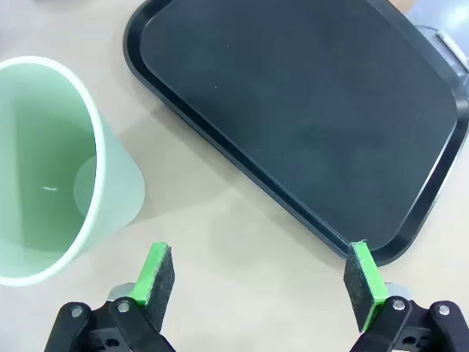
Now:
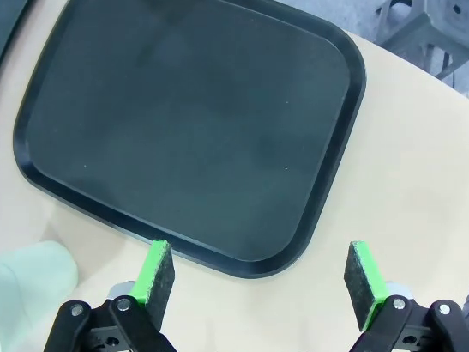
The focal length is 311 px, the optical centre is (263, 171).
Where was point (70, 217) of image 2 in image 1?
[163, 136]
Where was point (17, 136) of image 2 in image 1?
[139, 20]
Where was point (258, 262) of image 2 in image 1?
hidden
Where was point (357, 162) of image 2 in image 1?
[444, 198]
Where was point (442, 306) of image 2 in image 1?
on the gripper
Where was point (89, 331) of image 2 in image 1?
on the gripper
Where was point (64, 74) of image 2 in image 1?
out of view
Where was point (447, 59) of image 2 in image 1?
hidden
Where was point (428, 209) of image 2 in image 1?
out of view
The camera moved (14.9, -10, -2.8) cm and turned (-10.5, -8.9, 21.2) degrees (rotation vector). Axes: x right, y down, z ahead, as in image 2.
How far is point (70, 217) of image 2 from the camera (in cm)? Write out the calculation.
Match in image 1: (163, 136)
Lens distortion: too large to triangulate
Depth ≈ 28.9 cm
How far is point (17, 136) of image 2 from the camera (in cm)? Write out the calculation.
Match in image 1: (139, 20)
Lens distortion: too large to triangulate
Depth ≈ 27.1 cm
